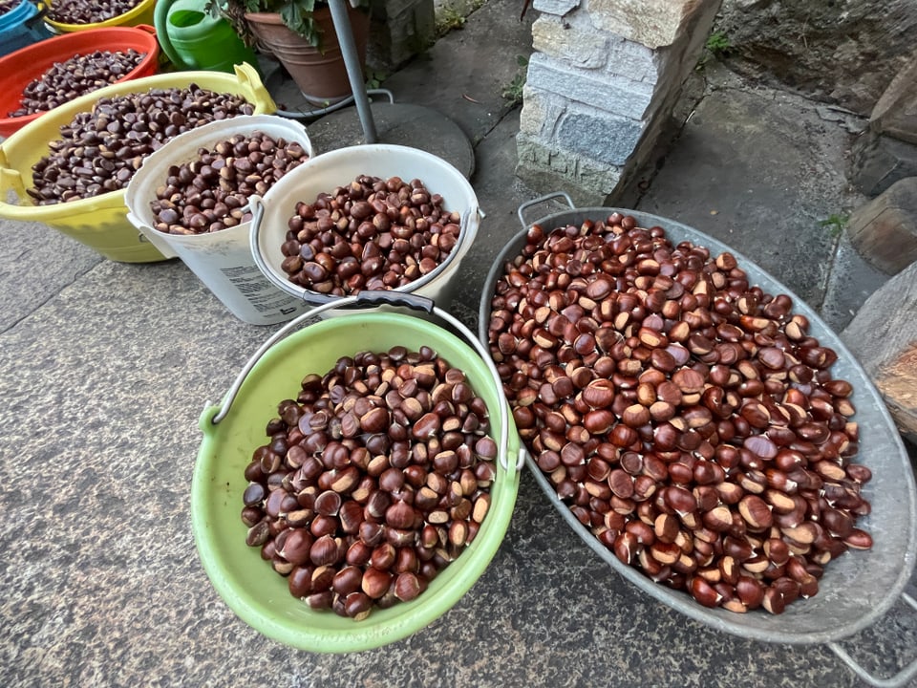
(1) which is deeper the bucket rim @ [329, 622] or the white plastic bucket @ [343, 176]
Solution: The white plastic bucket.
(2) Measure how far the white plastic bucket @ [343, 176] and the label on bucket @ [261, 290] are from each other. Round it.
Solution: 18 cm.
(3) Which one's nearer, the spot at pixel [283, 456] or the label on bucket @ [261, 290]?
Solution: The spot at pixel [283, 456].
